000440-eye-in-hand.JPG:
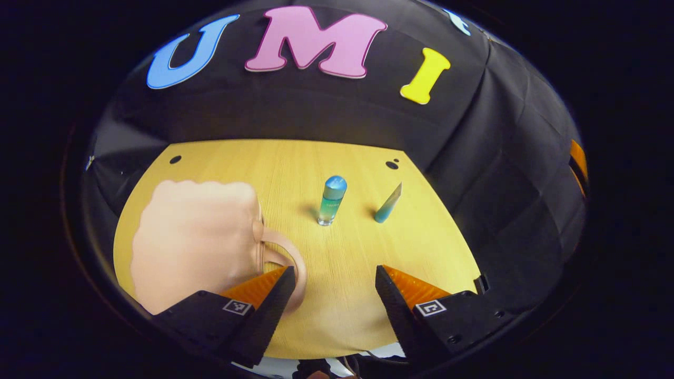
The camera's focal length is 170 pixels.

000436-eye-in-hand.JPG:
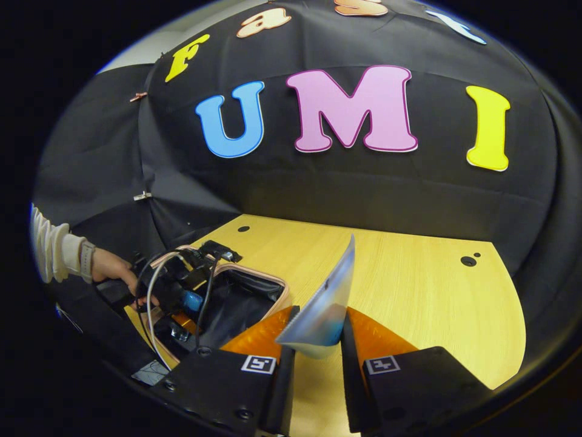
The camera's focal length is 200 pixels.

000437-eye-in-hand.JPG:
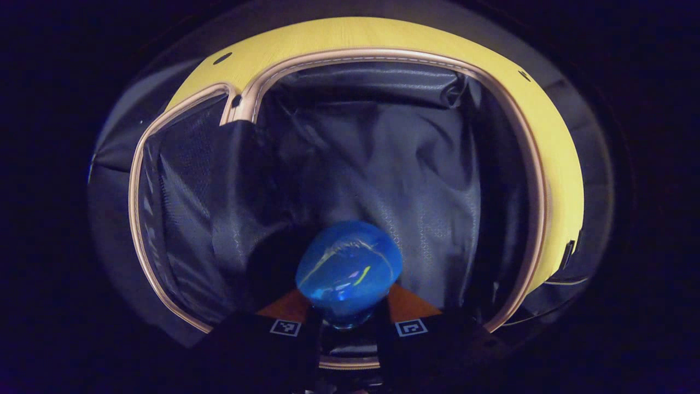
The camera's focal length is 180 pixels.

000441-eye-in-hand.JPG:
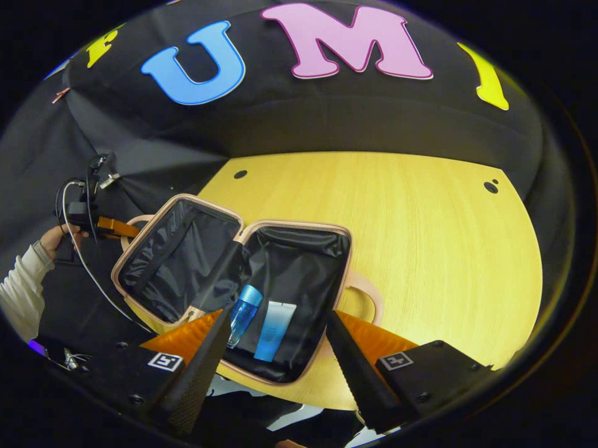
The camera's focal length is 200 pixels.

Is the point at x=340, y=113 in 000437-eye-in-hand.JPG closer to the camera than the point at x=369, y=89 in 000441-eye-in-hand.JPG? yes
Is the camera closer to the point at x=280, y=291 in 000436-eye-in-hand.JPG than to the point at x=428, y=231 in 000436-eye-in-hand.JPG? yes
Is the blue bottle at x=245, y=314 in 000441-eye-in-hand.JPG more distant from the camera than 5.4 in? yes
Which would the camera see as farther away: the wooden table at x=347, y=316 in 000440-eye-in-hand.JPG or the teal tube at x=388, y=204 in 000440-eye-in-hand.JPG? the teal tube
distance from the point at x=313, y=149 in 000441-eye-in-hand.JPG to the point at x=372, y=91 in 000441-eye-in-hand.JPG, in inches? 12.8 in
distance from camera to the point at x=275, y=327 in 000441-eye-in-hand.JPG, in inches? 12.8 in
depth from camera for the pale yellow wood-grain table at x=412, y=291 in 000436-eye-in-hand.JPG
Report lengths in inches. 14.8 in
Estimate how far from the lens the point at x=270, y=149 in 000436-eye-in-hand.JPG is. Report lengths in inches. 25.4 in
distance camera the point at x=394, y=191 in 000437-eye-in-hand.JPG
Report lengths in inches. 5.9 in
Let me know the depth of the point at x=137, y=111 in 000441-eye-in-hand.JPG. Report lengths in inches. 17.0 in
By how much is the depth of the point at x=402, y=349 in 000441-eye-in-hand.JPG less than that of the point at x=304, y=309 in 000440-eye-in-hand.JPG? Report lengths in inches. 6.0 in
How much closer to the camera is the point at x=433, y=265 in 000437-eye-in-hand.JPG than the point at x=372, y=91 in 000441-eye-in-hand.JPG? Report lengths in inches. 9.8 in
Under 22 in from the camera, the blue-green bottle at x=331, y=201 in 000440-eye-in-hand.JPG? yes
